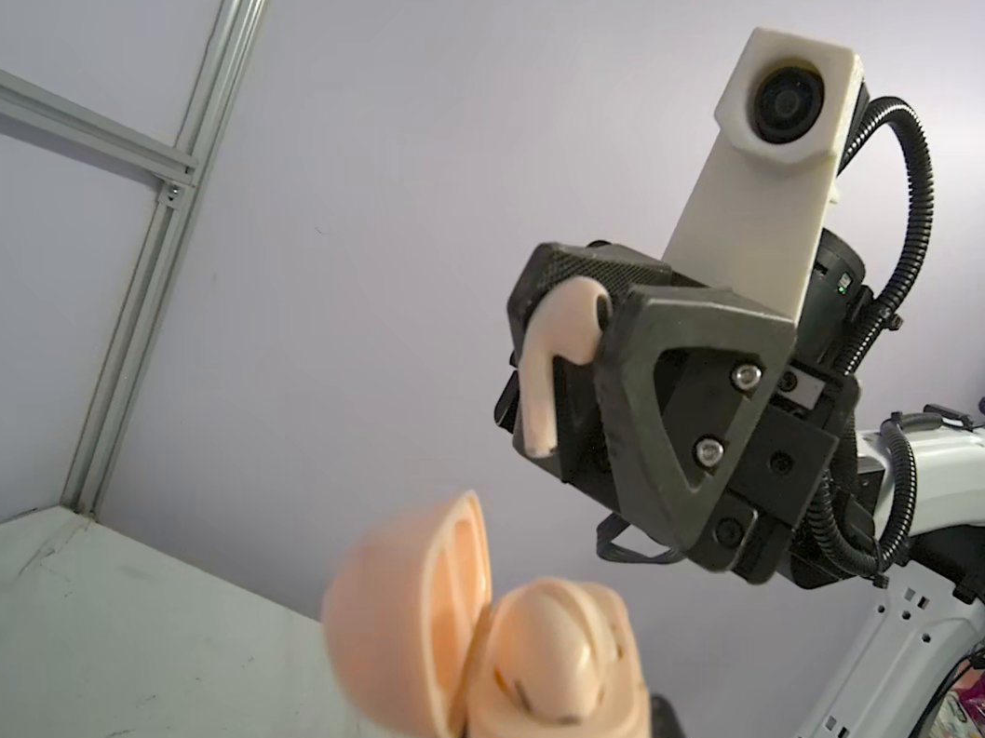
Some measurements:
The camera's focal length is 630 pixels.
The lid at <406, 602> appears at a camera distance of 77 mm.
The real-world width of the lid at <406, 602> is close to 20 mm.
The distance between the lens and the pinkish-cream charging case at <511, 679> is 75 mm.
